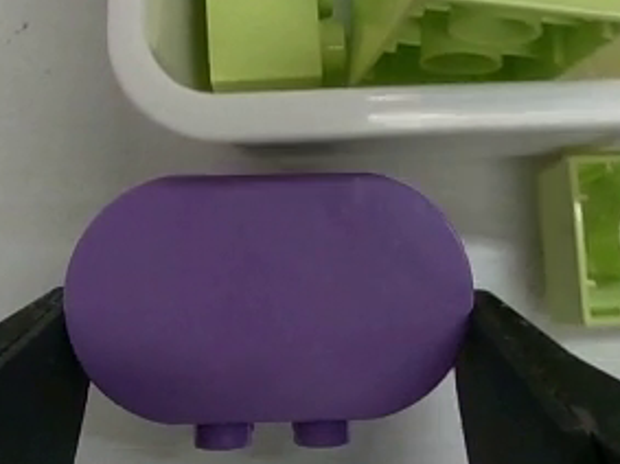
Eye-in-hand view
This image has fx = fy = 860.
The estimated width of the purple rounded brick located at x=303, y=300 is four centimetres.
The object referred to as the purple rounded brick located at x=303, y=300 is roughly six centimetres long.
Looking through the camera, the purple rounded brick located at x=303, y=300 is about thirteen centimetres away.
